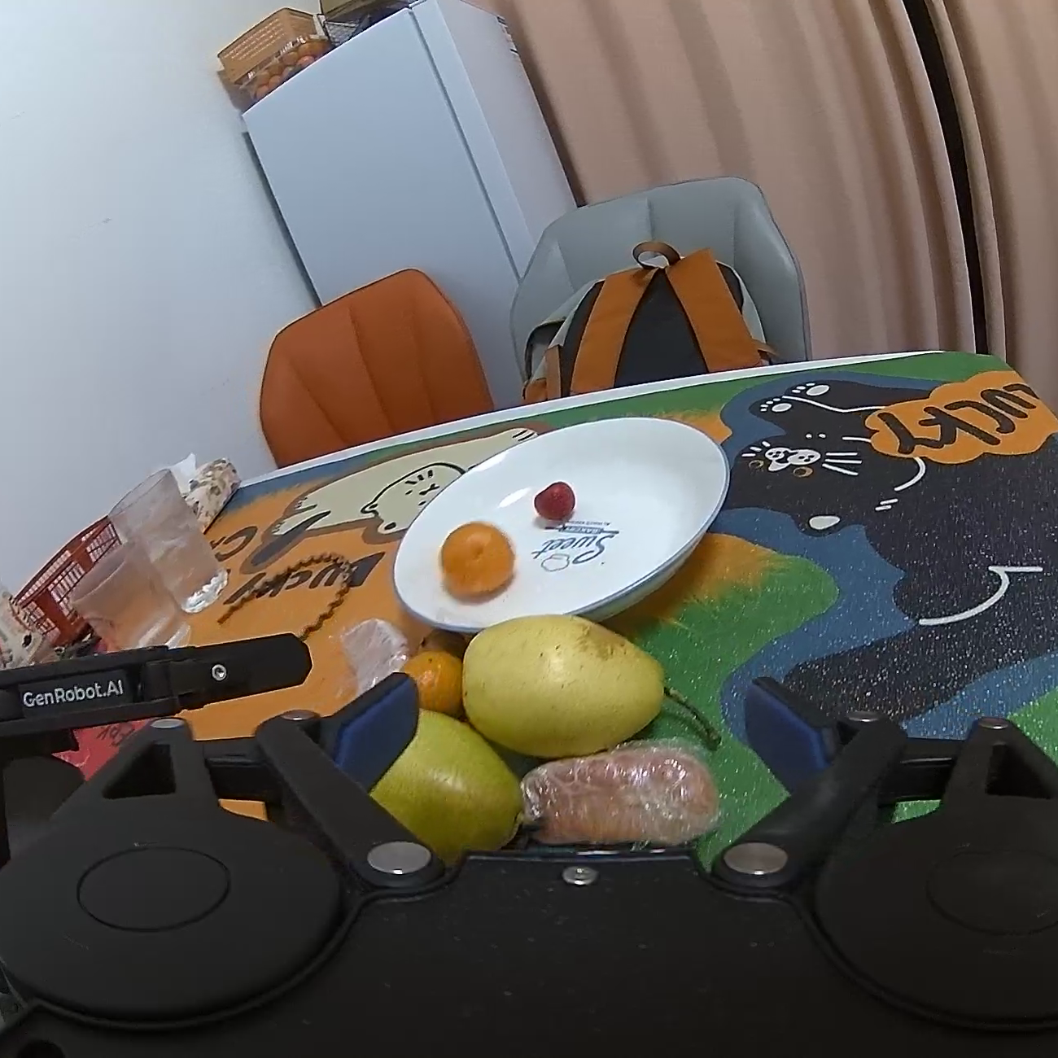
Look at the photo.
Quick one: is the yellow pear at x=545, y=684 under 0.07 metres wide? yep
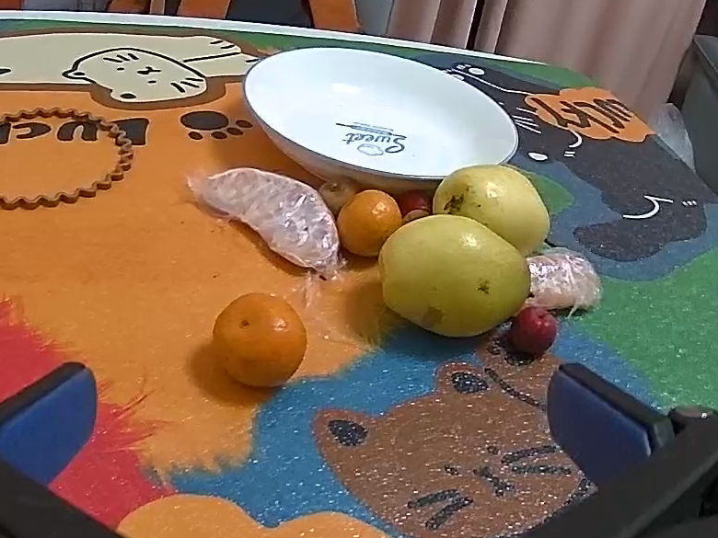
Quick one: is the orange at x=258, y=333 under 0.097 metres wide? yep
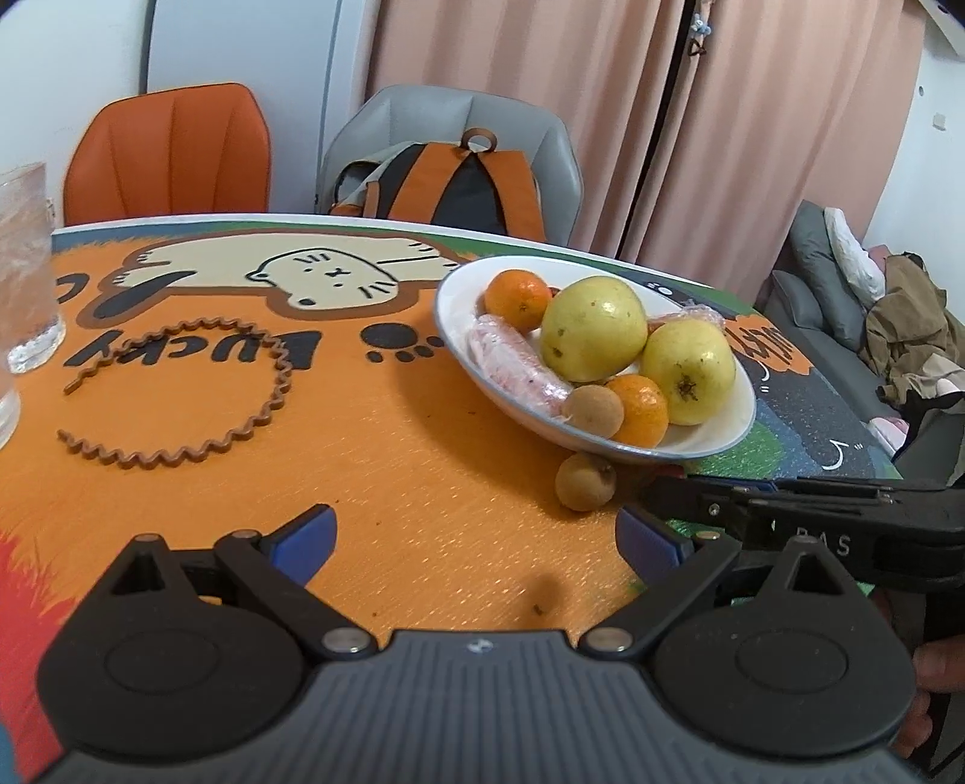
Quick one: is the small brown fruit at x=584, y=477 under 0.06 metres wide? yep
